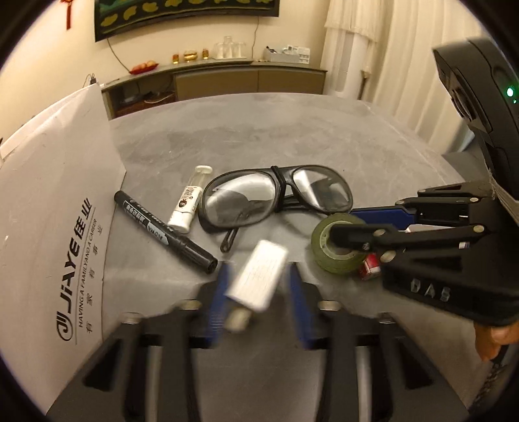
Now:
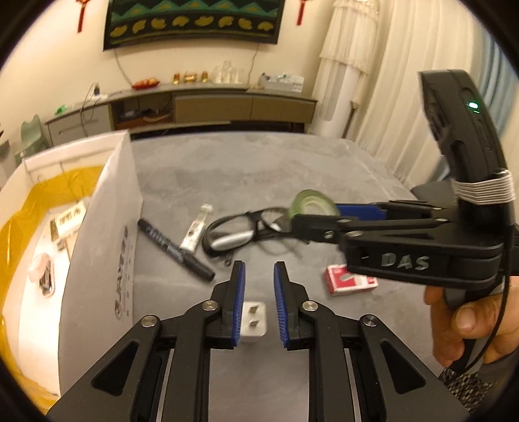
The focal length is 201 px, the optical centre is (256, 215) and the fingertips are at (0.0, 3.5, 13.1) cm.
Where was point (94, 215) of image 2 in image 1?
[17, 174]
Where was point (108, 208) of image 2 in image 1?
[47, 168]
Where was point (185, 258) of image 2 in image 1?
[171, 238]
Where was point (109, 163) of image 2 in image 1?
[59, 112]
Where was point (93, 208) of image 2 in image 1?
[16, 164]
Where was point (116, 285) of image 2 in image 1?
[61, 286]
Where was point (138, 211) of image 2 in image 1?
[117, 183]
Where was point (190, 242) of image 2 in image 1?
[182, 215]
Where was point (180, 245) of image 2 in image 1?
[168, 220]
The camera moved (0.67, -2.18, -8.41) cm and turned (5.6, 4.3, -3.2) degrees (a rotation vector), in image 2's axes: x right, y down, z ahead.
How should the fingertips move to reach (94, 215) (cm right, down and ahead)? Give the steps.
Match in image 1: (17, 174)
Lens distortion: too large to triangulate
Depth ≈ 11.3 cm
Right of the camera ≈ -12.0 cm
Down from the camera ≈ 0.0 cm
From the fingertips = (right, down, depth) - fingertips = (-12.0, 0.0, 11.3) - (0.0, 3.5, 13.1) = (-12.0, -3.5, -1.8) cm
Between the fingers? no
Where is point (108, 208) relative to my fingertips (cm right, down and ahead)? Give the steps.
Match in image 1: (47, 168)
Lens distortion: too large to triangulate
Depth ≈ 14.3 cm
Right of the camera ≈ -13.2 cm
Down from the camera ≈ -0.6 cm
From the fingertips = (right, down, depth) - fingertips = (-13.2, -0.6, 14.3) - (0.0, 3.5, 13.1) = (-13.2, -4.1, 1.2) cm
Between the fingers? no
